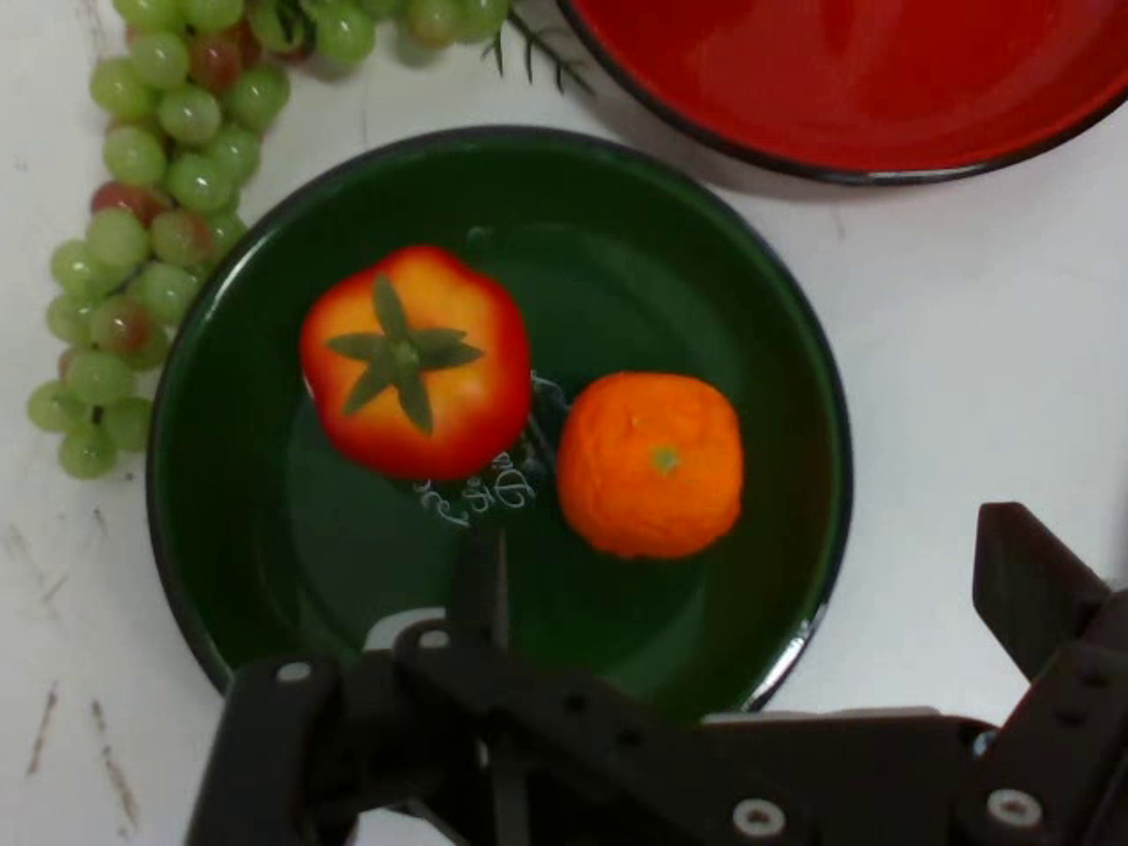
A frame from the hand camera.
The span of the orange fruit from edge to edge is 0.056 m.
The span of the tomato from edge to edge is 0.067 m.
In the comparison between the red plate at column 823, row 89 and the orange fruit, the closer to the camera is the orange fruit.
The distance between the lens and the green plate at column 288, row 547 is 0.360 m.
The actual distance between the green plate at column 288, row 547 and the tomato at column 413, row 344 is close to 0.094 m.
